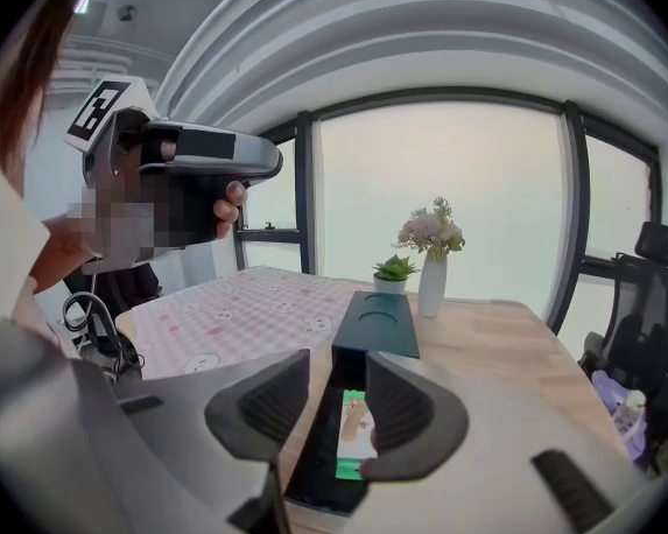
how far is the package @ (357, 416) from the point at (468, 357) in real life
28.7 centimeters
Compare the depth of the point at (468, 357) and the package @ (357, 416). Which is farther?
The point at (468, 357)
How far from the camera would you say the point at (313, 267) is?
133.5 centimeters
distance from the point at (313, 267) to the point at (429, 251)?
98.0 centimeters
